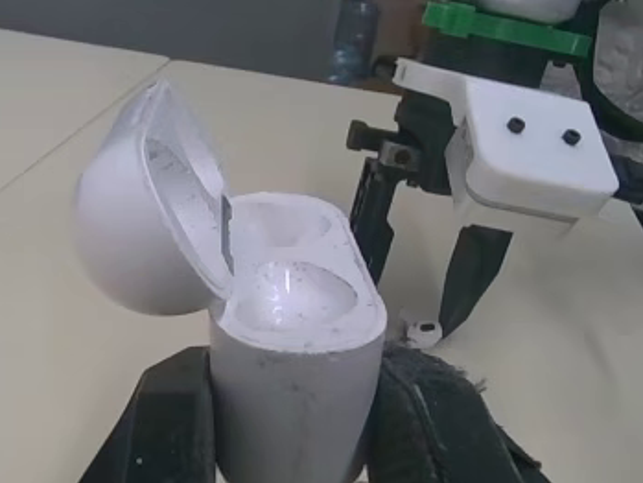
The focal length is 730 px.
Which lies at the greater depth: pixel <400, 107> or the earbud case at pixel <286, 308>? Pixel <400, 107>
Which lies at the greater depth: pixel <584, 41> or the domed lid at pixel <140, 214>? Pixel <584, 41>
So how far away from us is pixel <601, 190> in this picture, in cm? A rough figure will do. About 24 cm
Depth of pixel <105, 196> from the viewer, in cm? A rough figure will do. About 7 cm
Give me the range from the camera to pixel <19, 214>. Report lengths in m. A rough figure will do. About 0.38 m
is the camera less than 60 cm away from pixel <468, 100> Yes
